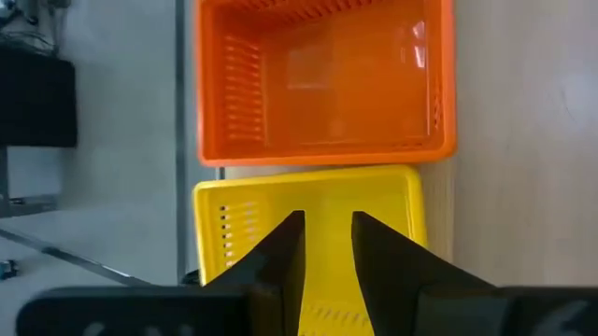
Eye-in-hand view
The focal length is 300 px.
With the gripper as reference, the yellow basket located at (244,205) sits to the left.
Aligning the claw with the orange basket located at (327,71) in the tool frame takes 13 mm to the right and 47 mm up.
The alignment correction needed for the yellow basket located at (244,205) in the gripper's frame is 64 mm to the left and 70 mm down.
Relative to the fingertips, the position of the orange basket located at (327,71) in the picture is higher.
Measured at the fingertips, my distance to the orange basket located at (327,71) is 204 mm.
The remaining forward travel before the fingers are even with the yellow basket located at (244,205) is 155 mm.
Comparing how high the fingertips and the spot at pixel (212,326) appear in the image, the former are higher.
